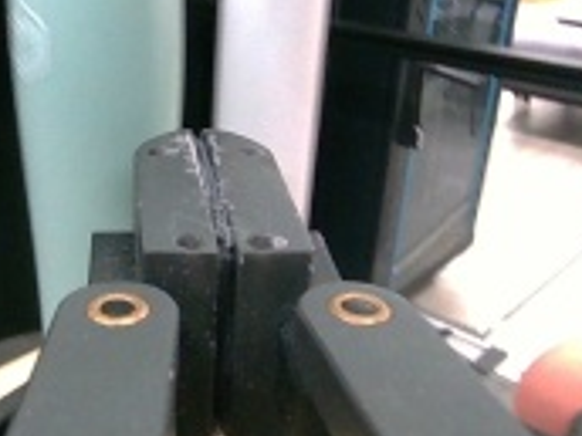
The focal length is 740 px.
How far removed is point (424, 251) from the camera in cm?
206.1

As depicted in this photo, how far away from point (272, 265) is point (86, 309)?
0.023m

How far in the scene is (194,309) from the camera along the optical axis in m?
0.086

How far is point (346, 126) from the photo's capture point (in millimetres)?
1549

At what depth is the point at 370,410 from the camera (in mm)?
66

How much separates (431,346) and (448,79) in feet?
5.662

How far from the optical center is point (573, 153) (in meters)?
3.156

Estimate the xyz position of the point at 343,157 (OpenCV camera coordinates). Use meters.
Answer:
(0.102, -0.129, 1.583)

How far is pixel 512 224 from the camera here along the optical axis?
2518 mm

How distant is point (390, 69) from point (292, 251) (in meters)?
1.445

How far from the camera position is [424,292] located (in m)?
2.104

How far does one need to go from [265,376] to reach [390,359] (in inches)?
0.86

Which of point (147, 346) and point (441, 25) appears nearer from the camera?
point (147, 346)

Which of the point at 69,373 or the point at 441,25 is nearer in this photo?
the point at 69,373

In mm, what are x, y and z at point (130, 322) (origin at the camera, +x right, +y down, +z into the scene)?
(-16, 10, 72)

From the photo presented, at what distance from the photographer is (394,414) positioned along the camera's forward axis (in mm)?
66
